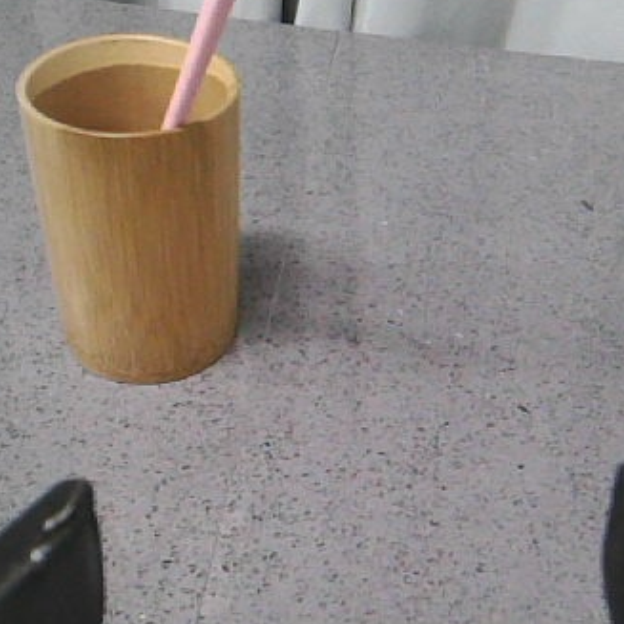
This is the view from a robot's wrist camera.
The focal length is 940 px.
Query: What is the fingertip distance to the bamboo holder near (138, 201)? Reply in plain English.
Result: Distance from the fingertips to the bamboo holder near (138, 201): 25.1 centimeters.
